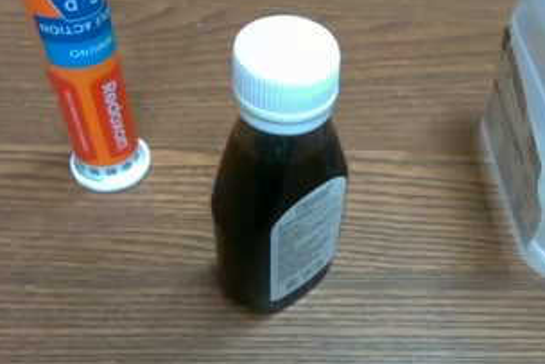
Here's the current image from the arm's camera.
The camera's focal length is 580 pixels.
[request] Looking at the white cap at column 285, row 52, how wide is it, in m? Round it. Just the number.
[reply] 0.03
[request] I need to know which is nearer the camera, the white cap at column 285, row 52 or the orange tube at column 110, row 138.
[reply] white cap
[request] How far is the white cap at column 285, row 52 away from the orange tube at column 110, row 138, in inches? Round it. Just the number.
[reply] 5
